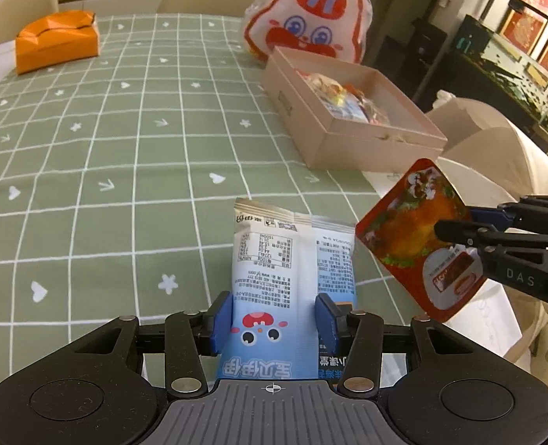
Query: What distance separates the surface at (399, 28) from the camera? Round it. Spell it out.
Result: Two hundred twenty-eight centimetres
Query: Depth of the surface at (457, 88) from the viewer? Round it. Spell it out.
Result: One hundred sixty-eight centimetres
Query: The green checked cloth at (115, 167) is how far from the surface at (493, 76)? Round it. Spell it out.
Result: Two hundred twenty-three centimetres
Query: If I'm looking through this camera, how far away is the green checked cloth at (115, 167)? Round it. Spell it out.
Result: Twenty-four centimetres
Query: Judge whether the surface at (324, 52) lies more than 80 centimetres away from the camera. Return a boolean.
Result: False
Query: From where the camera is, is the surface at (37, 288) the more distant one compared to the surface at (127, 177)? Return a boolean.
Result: False
